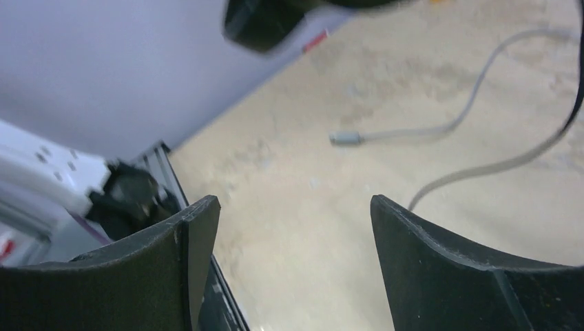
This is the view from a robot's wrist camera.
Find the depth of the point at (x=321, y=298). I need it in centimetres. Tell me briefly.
Roughly 33.7 cm from the viewpoint.
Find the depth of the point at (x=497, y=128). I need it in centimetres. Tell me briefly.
38.5 cm.
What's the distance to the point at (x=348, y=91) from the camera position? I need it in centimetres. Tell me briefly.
Estimated at 55.6 cm.
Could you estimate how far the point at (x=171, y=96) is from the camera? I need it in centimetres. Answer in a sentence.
The depth is 65.7 cm.
